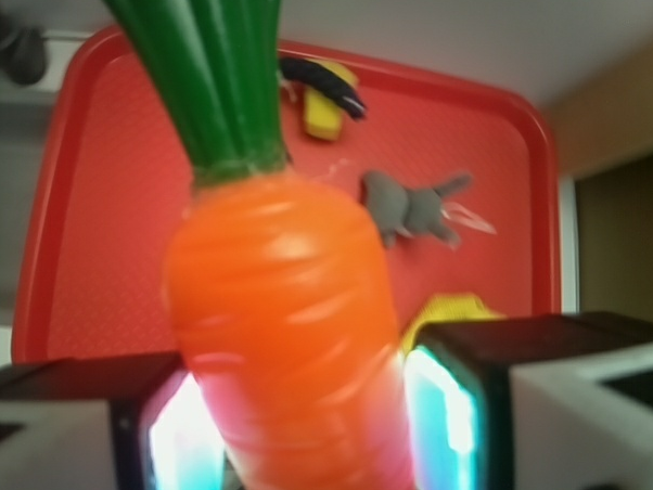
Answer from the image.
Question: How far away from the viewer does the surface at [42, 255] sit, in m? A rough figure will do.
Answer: The camera is 0.23 m from the surface at [42, 255].

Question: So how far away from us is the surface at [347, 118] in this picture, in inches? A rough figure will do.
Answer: That's 12 in.

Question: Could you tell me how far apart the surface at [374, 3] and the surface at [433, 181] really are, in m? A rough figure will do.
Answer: About 0.14 m apart.

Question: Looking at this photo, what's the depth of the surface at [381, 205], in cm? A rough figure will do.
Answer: It's 27 cm away.

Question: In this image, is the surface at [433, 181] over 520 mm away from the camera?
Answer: No

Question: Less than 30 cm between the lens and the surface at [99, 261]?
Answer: Yes

